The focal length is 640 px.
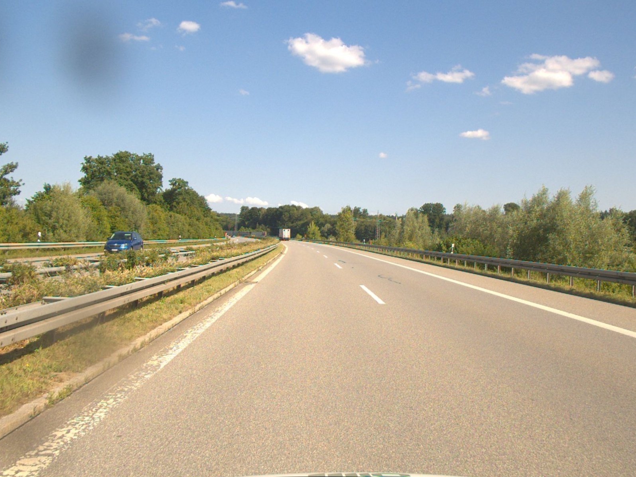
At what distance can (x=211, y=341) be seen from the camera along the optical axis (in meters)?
9.53

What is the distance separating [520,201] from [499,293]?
24.3m

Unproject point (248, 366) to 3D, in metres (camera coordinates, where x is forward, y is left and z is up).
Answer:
(7.70, 0.83, -1.46)

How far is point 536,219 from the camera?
4113 cm

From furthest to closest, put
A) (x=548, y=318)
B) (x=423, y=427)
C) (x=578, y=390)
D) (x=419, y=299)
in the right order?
(x=419, y=299) > (x=548, y=318) > (x=578, y=390) > (x=423, y=427)

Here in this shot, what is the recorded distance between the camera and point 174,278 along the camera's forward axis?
1337 centimetres

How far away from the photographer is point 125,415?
18.2 feet

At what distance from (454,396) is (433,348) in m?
2.71

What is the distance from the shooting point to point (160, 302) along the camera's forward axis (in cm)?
1312

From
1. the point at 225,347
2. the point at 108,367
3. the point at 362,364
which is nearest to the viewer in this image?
the point at 108,367

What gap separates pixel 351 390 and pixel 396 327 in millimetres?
4739

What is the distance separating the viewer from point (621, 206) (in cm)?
3424

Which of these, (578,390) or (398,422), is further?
(578,390)

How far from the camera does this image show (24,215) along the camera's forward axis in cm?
4915

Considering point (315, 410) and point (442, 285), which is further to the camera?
point (442, 285)

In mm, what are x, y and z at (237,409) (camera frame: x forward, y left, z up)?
(5724, 717, -1452)

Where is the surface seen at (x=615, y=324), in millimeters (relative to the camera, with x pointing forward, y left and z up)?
(11651, -5427, -1492)

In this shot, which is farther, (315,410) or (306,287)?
(306,287)

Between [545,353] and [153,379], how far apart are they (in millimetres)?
5179

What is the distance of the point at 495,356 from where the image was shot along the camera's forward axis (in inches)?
331

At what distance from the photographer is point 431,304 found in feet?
50.0

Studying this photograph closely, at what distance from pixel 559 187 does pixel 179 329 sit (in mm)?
35347

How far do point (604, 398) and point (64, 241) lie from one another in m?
47.6
